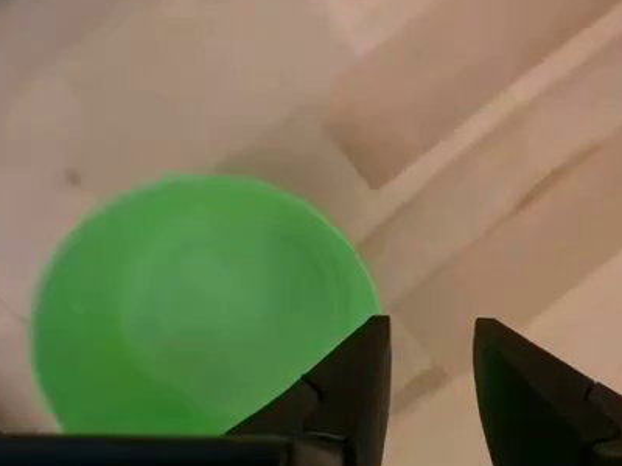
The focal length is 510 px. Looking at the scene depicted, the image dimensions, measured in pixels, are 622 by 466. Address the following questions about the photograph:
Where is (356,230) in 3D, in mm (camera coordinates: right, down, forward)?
(20, -1, 211)

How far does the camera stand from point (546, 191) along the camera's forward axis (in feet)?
0.685

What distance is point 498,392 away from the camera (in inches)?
3.26

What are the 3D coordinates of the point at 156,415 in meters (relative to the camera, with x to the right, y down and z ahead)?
(-0.058, 0.070, 0.198)

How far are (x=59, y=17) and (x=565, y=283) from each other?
22.9cm

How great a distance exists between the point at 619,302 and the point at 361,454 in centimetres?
20.6

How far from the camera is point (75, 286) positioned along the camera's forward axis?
7.59 inches

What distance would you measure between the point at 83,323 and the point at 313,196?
0.097 meters

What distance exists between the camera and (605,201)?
0.210 meters

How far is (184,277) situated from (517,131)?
0.483ft

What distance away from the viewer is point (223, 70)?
20.0 centimetres

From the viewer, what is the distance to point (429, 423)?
227mm

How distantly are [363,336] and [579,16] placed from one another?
182 millimetres

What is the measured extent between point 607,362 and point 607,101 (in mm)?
122

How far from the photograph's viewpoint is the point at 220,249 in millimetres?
198

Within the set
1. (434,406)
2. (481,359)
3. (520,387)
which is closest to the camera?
(520,387)

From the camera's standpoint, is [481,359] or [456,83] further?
[456,83]

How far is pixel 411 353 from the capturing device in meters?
0.221

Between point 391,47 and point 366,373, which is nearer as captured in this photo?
point 366,373

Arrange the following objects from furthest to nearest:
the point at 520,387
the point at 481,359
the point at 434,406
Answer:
the point at 434,406
the point at 481,359
the point at 520,387

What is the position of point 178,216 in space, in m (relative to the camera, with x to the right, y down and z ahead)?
(-0.048, -0.006, 0.195)

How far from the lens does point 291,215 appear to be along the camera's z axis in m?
0.194

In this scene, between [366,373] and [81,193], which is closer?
[366,373]
